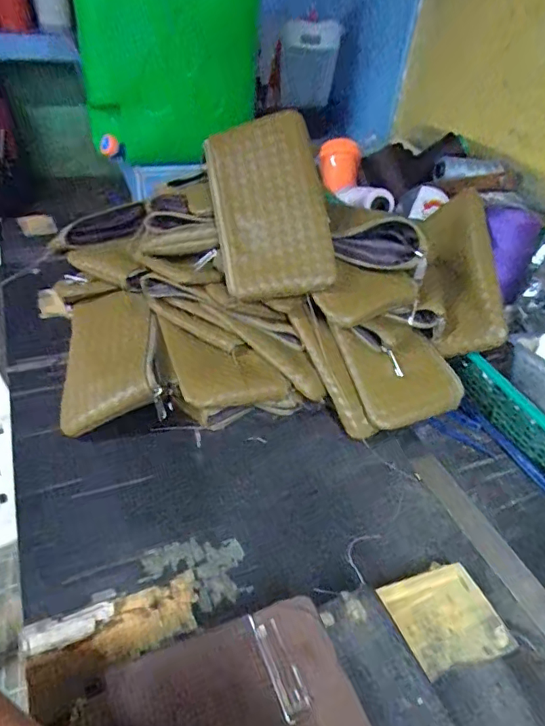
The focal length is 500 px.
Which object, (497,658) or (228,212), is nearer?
(497,658)

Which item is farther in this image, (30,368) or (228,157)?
(30,368)

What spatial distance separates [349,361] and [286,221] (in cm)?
16.1

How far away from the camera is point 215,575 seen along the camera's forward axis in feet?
1.39

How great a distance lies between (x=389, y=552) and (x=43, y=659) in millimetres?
289

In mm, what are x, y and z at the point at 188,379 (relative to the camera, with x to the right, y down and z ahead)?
(-85, 17, 509)

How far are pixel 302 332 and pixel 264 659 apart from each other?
0.32 metres

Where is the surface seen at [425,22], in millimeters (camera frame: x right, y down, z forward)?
(299, -666, 985)

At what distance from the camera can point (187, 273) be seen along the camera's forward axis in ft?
1.84

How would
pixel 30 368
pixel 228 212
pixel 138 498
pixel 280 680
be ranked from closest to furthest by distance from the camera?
pixel 280 680 < pixel 138 498 < pixel 228 212 < pixel 30 368

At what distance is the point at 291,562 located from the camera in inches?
17.22

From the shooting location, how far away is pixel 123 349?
0.53m

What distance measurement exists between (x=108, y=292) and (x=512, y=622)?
1.765ft

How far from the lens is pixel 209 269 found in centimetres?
56.8

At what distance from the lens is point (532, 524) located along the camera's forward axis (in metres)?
0.49

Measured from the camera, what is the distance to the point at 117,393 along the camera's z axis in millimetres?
490

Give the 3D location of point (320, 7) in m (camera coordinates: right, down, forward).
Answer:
(0.102, -0.761, 1.078)

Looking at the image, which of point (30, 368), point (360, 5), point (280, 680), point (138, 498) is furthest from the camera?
point (360, 5)

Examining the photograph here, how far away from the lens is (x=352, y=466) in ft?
1.72

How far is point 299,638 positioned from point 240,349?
31.5 centimetres

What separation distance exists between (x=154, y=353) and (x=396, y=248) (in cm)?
28.5

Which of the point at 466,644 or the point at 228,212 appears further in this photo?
the point at 228,212

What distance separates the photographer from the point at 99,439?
20.64 inches
